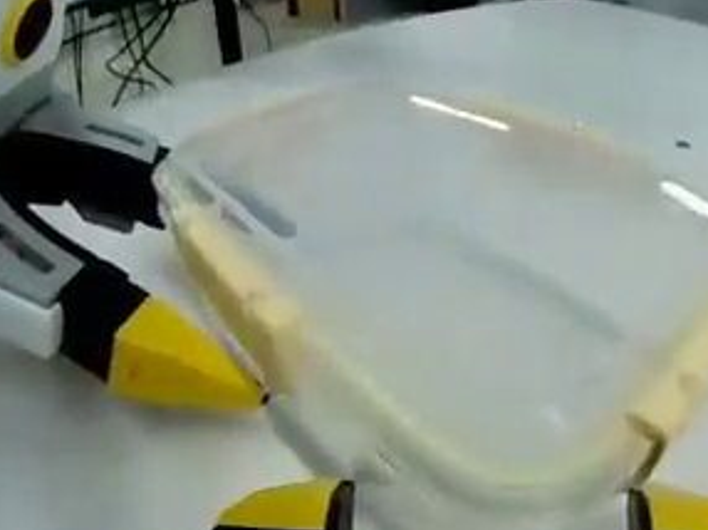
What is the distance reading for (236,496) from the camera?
147mm

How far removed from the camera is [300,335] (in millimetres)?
118

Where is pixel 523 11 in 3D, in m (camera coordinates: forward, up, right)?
(0.742, 0.411, 0.255)

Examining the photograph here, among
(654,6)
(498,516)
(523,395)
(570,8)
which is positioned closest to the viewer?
(498,516)

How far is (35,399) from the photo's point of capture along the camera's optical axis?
189 millimetres

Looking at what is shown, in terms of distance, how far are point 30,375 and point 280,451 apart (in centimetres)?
13.1

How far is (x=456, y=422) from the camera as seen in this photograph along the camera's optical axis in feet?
0.49

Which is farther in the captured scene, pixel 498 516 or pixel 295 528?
pixel 498 516

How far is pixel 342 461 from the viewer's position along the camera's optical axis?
0.497 feet

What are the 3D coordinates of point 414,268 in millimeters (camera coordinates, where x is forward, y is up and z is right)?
(209, -1, 24)

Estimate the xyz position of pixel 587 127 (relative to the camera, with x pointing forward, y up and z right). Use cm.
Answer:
(33.0, 9.7, 15.9)

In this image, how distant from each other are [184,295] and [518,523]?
168mm

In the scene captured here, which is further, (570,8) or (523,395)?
(570,8)

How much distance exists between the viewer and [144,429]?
0.17 meters

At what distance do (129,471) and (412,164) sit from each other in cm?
17.4

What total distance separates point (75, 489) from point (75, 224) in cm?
20.1

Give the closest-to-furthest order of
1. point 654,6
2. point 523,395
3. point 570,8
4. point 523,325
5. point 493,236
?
point 523,395
point 523,325
point 493,236
point 570,8
point 654,6

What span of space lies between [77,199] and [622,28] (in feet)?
2.33

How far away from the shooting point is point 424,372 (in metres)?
0.17

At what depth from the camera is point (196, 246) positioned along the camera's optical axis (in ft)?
0.49

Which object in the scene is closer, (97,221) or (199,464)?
(199,464)

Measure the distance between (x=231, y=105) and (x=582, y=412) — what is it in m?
0.41

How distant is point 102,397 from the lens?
0.610 ft
